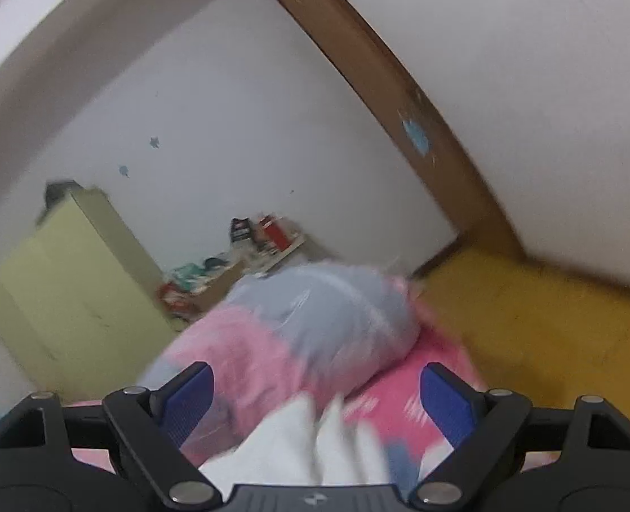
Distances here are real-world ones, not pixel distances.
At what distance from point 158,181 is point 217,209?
0.439 meters

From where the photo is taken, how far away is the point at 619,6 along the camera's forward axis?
0.510 meters

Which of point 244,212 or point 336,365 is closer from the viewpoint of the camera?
point 336,365

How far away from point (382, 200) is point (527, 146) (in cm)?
142.2

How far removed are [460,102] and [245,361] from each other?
3.904 feet

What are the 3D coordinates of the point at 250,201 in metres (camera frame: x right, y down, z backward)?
(-0.398, -0.336, -2.576)

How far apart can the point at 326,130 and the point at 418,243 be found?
91.1 cm

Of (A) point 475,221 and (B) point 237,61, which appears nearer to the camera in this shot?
(A) point 475,221

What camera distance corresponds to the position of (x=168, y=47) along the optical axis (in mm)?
2419

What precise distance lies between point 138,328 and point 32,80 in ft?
6.164

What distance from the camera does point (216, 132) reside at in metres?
2.518

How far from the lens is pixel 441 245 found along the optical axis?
2.620 metres

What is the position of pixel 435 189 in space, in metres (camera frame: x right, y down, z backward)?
(0.664, -0.369, -2.236)

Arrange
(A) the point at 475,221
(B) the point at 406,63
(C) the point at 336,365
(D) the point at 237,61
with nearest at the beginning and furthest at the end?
(C) the point at 336,365
(B) the point at 406,63
(A) the point at 475,221
(D) the point at 237,61

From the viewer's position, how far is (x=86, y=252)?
215.5 centimetres

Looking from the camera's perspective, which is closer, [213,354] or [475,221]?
[213,354]

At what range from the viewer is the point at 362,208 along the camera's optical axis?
259.3cm

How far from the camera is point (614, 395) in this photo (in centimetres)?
84.8

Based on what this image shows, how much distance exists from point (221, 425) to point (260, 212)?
1.931 metres

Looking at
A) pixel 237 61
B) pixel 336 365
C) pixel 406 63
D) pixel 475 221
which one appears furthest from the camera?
pixel 237 61

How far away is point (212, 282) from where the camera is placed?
7.543 feet

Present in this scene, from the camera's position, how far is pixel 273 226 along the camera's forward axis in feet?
7.355

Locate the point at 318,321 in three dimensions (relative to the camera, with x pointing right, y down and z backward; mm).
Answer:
(7, 123, -791)
